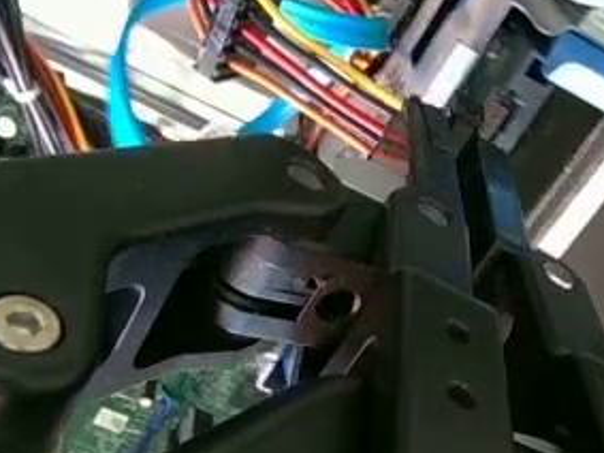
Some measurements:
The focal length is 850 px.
Prompt: Depth check: is the spot at pixel (444,315) in front of the blue carrier at (581,69) from the camera's point of view? (Y/N)
Response: Y

Prompt: Depth check: is the spot at pixel (334,114) in front of the spot at pixel (434,246) from the camera's point of view? (Y/N)
Response: N

Prompt: Depth check: is the spot at pixel (387,372) in front of the spot at pixel (451,161) from the camera's point of view? (Y/N)
Response: Y

Prompt: What is the distance between the camera and the spot at pixel (186,186)? Measure in mm. Reply in plain English.
Response: The camera is separated from the spot at pixel (186,186) by 100 millimetres.

Prompt: What depth would a depth sensor at the camera report for the spot at pixel (477,394)? Measure in mm. Reply in plain English.
Response: The spot at pixel (477,394) sits 83 millimetres from the camera.

Prompt: what is distance between the spot at pixel (387,372) and the blue carrier at (581,69)
Measure in mm. Reply in plain English.
Response: The distance of the spot at pixel (387,372) from the blue carrier at (581,69) is about 89 millimetres.

Prompt: So how far is the spot at pixel (434,246) from the spot at pixel (186,186)? Measure in mm. Reply in plain English.
Response: In the real scene, the spot at pixel (434,246) and the spot at pixel (186,186) are separated by 35 millimetres, point to point.

